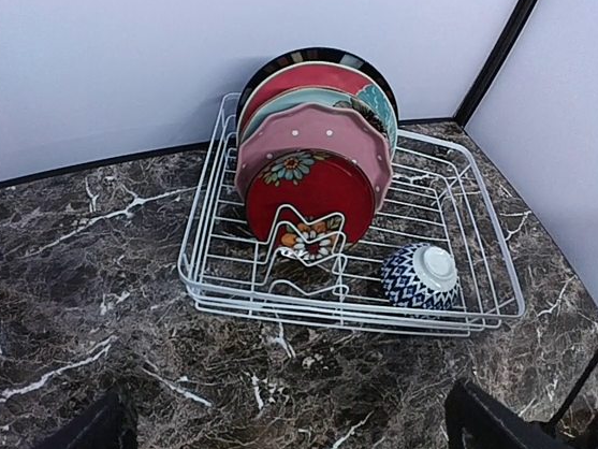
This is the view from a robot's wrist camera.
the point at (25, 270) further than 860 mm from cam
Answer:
No
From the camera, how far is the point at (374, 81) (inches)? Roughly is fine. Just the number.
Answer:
17
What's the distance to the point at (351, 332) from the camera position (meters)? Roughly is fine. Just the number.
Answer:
0.45
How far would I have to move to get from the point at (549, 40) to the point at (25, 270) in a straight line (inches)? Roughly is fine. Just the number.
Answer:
41
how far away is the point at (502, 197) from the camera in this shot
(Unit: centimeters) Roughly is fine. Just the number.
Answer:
71
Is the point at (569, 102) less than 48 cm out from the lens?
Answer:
No
